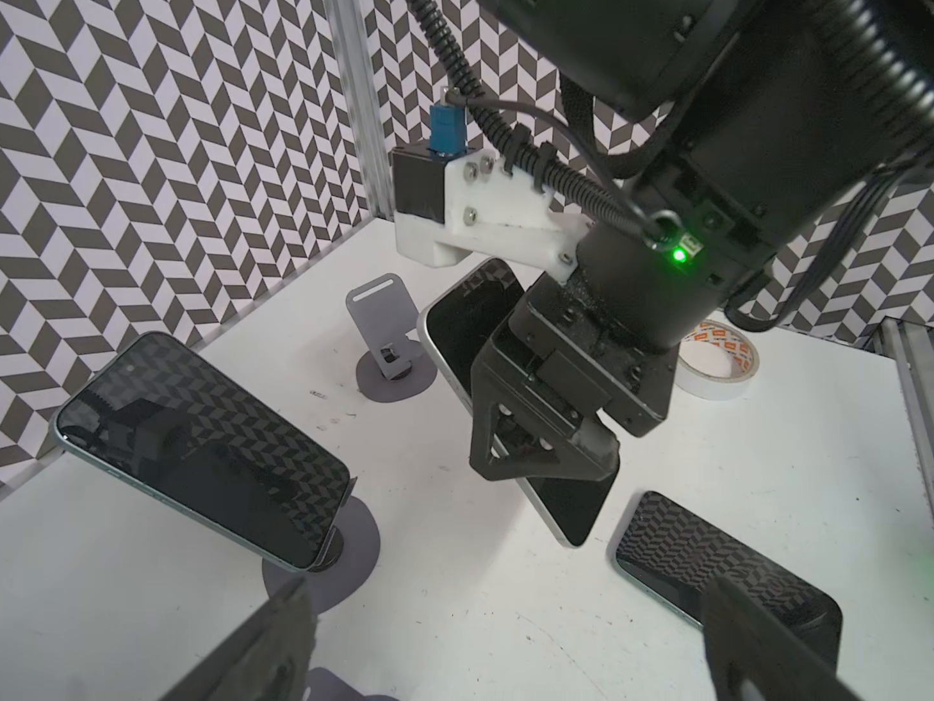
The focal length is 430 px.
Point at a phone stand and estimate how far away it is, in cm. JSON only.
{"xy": [396, 371], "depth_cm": 43.4}
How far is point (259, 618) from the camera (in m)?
0.08
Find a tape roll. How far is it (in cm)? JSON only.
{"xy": [716, 387], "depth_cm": 41.0}
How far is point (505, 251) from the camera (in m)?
0.17
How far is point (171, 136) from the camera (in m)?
0.42
